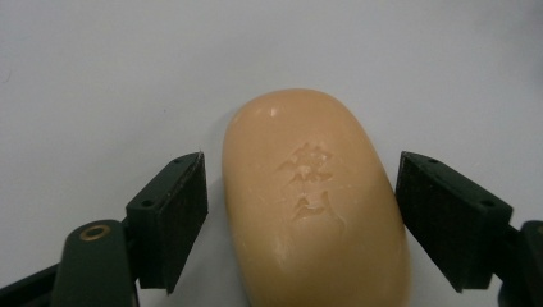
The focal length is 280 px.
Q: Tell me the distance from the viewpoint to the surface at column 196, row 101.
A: 5.2 inches
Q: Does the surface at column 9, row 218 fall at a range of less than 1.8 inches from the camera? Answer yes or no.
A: no
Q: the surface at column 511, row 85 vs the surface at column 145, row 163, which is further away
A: the surface at column 511, row 85
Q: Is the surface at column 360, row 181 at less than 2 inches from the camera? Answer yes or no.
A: no
